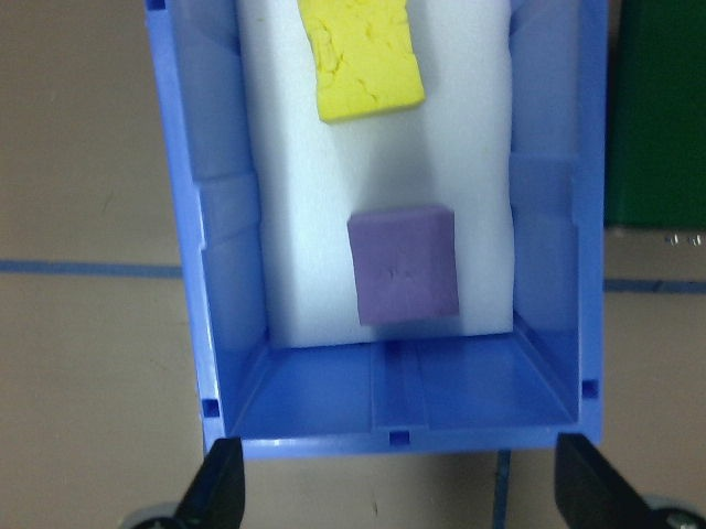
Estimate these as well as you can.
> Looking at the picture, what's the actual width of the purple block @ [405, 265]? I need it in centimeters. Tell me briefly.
Probably around 5.7 cm.
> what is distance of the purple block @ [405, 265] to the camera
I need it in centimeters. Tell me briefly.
Around 29.3 cm.
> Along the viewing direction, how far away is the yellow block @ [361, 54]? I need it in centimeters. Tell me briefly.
27.3 cm.
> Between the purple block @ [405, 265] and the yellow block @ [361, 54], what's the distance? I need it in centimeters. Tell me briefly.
About 11.7 cm.
